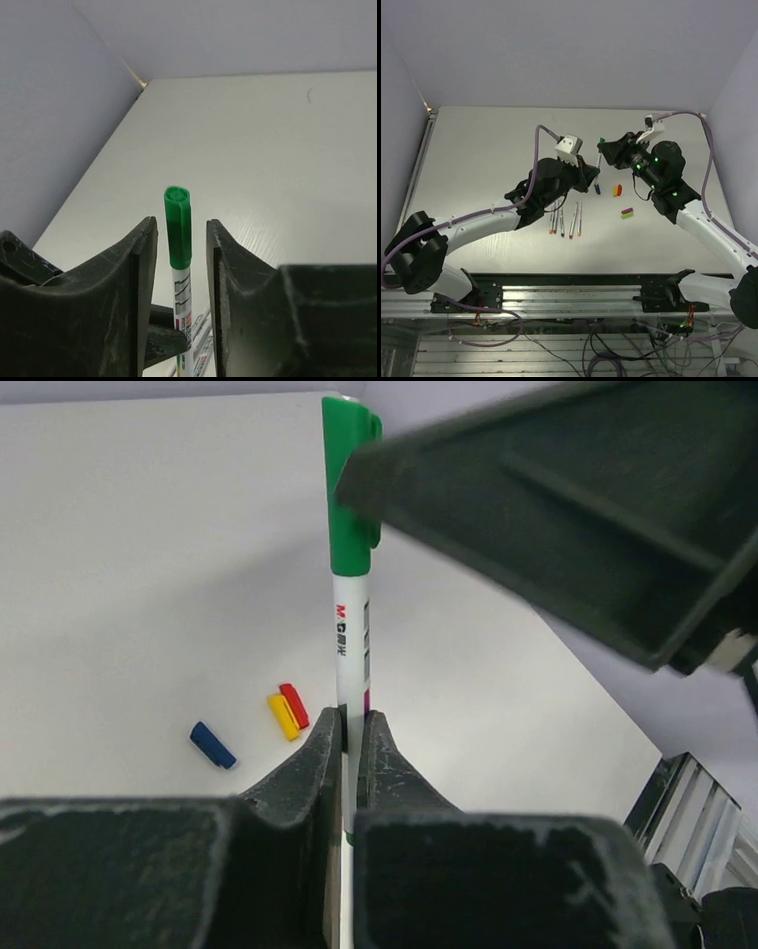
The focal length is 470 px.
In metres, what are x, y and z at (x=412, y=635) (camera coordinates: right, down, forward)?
(0.039, -0.035, 0.510)

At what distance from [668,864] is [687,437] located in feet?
1.770

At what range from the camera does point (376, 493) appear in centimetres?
10.1

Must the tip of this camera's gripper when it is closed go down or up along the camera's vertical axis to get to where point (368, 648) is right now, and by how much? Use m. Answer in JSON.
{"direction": "up", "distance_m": 0.025}

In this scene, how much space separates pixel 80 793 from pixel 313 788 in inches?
11.61

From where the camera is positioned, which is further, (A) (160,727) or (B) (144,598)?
(B) (144,598)

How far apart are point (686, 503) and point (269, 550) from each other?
43.7cm

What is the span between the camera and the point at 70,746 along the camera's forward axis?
31.9 cm

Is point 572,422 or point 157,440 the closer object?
point 572,422

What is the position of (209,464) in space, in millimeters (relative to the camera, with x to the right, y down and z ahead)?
(-188, -228, 514)

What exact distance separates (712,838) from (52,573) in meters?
0.739

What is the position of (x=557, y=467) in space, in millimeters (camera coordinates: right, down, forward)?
(38, -42, 98)

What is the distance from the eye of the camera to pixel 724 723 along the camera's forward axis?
22.68 inches

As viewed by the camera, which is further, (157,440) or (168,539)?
(157,440)

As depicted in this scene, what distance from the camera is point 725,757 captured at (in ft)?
1.945

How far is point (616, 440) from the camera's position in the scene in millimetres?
95

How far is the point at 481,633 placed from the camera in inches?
22.09

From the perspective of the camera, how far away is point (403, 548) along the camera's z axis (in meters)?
0.581

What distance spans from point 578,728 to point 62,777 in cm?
51.1

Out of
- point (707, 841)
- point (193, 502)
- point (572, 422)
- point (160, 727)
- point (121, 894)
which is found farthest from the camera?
point (707, 841)

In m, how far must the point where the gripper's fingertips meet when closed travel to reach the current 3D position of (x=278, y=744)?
0.252

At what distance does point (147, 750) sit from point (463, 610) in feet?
1.254

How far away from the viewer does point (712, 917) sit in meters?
0.350

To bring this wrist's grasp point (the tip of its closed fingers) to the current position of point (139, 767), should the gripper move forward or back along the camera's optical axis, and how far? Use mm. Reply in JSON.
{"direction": "forward", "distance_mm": 181}

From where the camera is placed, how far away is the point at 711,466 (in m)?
0.096

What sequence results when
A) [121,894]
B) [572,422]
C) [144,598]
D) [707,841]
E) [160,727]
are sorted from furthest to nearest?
[707,841], [144,598], [160,727], [572,422], [121,894]

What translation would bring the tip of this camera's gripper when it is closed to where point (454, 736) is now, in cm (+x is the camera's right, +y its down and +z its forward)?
(7.5, 5.0, 31.4)
